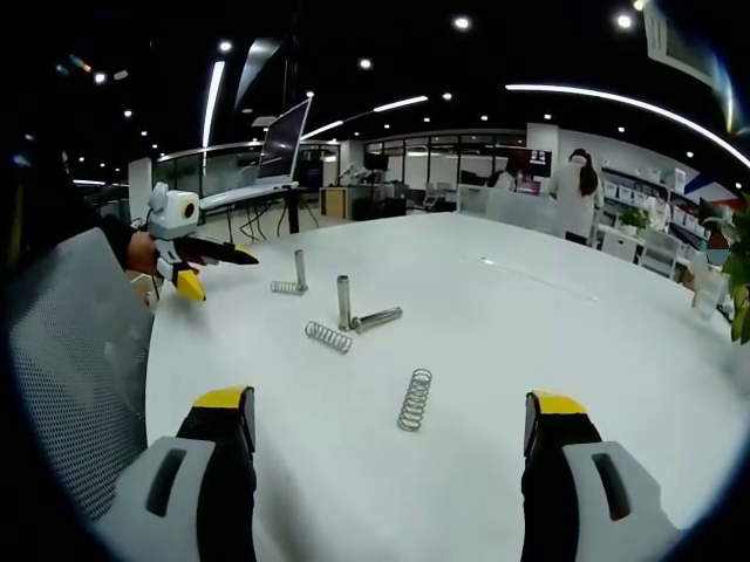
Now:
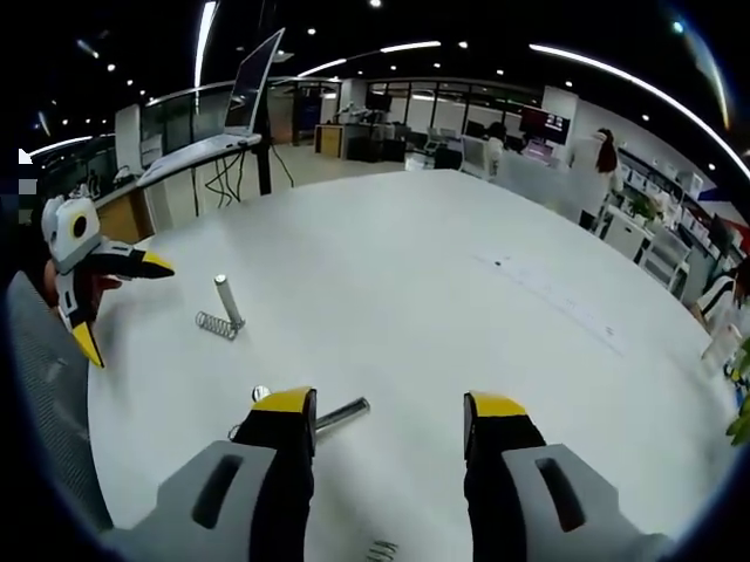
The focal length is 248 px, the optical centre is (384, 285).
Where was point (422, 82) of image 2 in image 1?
[415, 138]
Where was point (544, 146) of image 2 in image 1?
[532, 183]
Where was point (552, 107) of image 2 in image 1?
[535, 143]
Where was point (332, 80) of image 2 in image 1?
[331, 142]
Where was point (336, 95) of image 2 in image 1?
[336, 158]
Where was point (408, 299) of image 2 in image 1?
[419, 275]
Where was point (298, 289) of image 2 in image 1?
[343, 273]
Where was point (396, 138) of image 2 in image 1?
[396, 196]
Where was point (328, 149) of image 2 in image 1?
[334, 211]
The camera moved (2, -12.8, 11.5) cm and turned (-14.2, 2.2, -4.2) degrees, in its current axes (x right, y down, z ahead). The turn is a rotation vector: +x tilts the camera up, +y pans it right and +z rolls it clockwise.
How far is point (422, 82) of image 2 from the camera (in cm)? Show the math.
Match in image 1: (415, 138)
Lens distortion: too large to triangulate
Depth by eye: about 460.1 cm
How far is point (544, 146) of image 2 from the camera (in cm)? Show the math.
Match in image 1: (532, 183)
Lens distortion: too large to triangulate
Depth by eye: about 218.6 cm
